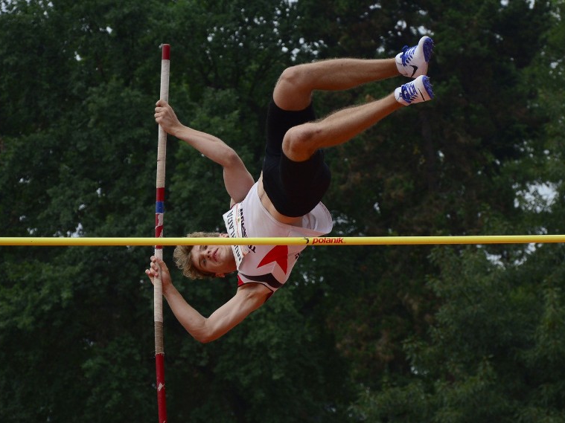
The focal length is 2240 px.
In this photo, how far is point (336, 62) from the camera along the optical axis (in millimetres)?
10947

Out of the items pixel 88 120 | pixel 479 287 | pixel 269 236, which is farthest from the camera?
pixel 88 120

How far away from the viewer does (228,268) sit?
1290cm

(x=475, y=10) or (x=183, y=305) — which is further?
(x=475, y=10)

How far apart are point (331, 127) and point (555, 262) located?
26.4m

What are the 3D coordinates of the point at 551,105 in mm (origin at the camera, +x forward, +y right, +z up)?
(38589, 4642, 1834)

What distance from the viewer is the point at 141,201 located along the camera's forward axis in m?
38.5

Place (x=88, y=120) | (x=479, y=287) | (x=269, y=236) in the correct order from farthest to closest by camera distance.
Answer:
(x=88, y=120)
(x=479, y=287)
(x=269, y=236)

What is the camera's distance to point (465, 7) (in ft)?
143

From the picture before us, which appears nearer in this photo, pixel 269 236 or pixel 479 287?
pixel 269 236

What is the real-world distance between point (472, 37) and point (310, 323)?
6648 millimetres

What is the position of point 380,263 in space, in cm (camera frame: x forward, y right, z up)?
(4420, 193, -103)

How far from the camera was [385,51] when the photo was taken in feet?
139

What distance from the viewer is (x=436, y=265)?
4008cm

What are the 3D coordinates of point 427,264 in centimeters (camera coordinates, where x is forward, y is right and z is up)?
(4217, 273, -100)

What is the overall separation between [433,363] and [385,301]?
573 cm

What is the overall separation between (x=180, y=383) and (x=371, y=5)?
8831 mm

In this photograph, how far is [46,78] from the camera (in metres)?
42.0

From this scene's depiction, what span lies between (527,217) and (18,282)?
8.63 metres

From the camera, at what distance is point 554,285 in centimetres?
3584

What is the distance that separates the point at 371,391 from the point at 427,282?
205 centimetres

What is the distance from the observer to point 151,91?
42.9 metres
